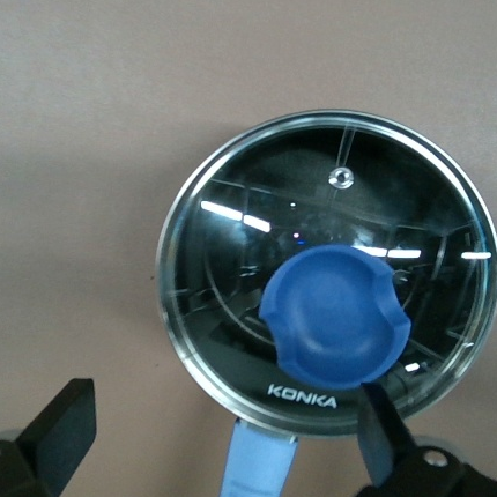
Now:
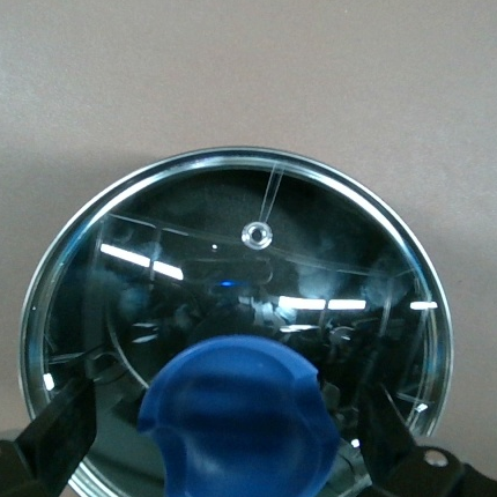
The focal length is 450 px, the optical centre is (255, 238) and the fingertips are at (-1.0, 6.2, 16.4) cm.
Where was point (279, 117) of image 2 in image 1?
[348, 90]
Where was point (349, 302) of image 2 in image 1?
[406, 251]
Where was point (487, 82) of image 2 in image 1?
out of view
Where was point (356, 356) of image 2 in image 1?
[412, 296]
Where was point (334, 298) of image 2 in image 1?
[394, 247]
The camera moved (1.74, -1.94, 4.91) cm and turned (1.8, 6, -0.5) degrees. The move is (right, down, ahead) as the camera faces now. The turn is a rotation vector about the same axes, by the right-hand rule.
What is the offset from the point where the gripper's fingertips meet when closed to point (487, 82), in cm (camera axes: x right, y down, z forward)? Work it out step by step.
Same point in image 1: out of view, so can't triangulate
Estimated depth ≈ 25.1 cm
Right of the camera ≈ 13.1 cm
Down from the camera ≈ -8.8 cm
Offset = (right, down, depth) − fingertips = (13.1, -8.8, 25.1) − (-1.0, 6.2, 16.4) = (14.1, -15.0, 8.7) cm
Between the fingers? no
